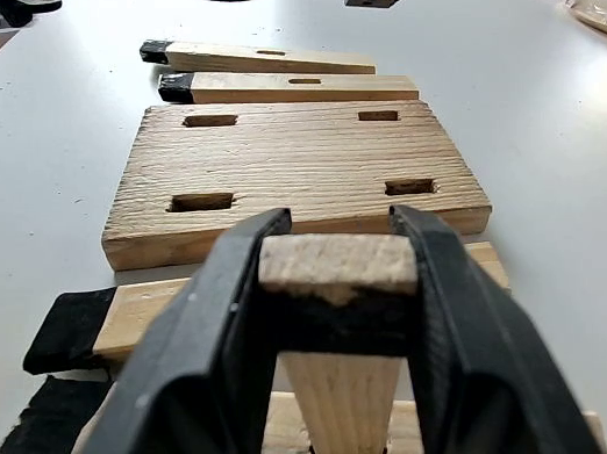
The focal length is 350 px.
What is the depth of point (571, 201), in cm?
27.2
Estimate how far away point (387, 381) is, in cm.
8.2
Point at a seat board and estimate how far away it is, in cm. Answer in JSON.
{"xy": [300, 168], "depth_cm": 23.3}
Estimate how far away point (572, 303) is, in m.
0.211
